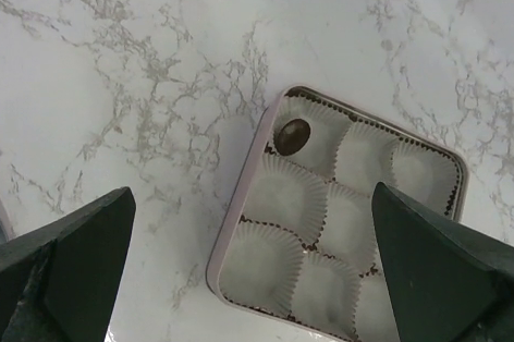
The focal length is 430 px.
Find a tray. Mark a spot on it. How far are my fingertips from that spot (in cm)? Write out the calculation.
Where the fingertips would meet: at (250, 197), depth ~ 14.9 cm
Tray: at (296, 257), depth ~ 34.3 cm
Forward = object depth - fingertip depth = 34.3 - 14.9 = 19.4 cm
Right of the fingertips ~ 3.5 cm
Down from the fingertips ~ 7.2 cm
Distance = sqrt(forward**2 + right**2 + down**2) = sqrt(19.4**2 + 3.5**2 + 7.2**2) = 21.0 cm
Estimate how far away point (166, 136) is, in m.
0.371
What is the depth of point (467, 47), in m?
0.468
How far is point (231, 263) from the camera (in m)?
0.352
